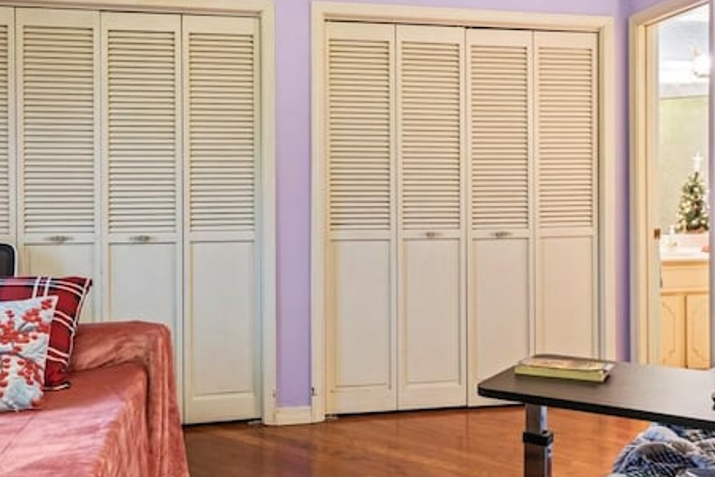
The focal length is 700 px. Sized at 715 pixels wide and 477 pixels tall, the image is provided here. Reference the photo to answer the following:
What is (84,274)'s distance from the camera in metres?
3.43

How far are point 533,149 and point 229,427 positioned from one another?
2.12 m

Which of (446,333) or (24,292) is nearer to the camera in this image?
(24,292)

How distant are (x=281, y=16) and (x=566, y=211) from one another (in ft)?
6.02

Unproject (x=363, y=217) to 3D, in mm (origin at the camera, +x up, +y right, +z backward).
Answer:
(108, 35, -3616)

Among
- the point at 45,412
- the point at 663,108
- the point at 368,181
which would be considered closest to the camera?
the point at 45,412

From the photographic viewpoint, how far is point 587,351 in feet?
12.5

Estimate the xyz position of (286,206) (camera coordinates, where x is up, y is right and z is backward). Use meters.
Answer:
(0.16, -0.35, -3.47)

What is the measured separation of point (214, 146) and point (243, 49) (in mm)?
505

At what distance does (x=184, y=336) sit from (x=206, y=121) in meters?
1.07

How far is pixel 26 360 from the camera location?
2.05 meters

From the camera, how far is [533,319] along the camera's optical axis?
12.3 ft

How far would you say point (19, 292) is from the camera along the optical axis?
229 centimetres

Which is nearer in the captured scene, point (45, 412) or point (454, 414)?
point (45, 412)

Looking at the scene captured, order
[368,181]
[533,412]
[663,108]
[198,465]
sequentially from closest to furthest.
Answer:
[533,412] → [198,465] → [368,181] → [663,108]

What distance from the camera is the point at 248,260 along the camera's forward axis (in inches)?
139

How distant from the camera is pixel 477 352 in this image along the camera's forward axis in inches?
147

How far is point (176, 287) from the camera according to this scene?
11.4 feet

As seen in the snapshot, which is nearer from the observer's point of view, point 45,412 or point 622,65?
point 45,412

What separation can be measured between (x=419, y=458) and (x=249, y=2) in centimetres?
227

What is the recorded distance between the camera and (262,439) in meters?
3.29

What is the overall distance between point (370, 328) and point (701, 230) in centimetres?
297

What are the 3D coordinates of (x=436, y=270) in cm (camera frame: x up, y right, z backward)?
(-17, 42, -368)
